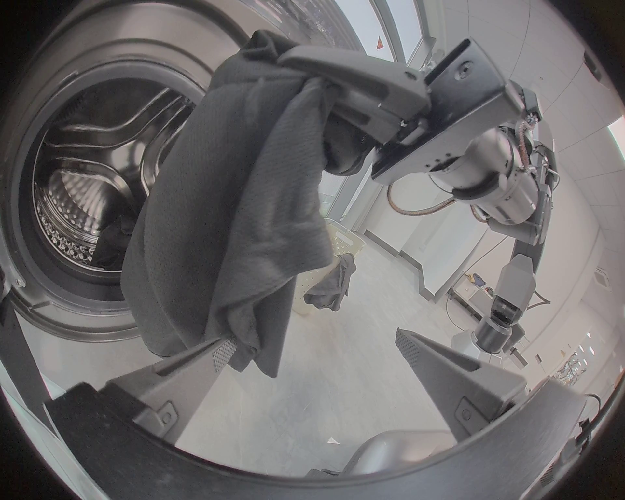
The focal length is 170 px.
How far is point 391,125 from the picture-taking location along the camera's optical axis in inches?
2.94

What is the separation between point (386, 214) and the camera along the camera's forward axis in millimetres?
2139

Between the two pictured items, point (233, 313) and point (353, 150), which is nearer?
point (233, 313)

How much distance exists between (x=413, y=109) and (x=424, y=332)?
141.7 cm

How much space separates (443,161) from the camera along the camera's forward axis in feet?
0.236

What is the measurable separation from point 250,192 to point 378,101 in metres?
0.078

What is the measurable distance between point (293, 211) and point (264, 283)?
31 mm

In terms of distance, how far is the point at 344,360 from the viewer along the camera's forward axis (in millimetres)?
615

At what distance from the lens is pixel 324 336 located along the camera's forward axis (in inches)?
27.00

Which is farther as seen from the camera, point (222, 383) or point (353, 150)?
point (222, 383)

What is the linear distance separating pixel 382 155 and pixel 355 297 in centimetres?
101.9

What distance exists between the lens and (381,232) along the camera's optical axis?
2.270m

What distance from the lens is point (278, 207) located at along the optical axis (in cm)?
6.2

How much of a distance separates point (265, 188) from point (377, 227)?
7.924 ft

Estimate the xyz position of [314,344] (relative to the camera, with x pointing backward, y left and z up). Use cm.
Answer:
(-63.2, -1.1, -38.3)

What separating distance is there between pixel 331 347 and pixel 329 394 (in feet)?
0.659

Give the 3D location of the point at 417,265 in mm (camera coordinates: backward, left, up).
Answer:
(-2288, -1587, -231)

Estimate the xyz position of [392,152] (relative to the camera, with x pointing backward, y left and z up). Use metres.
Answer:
(-0.097, -0.054, 0.065)

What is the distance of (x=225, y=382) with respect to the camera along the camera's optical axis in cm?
37.5

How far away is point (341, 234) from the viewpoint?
910mm

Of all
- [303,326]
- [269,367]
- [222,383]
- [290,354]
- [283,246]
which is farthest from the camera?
[303,326]

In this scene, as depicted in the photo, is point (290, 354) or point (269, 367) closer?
point (269, 367)

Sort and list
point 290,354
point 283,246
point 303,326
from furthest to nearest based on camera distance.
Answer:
point 303,326, point 290,354, point 283,246
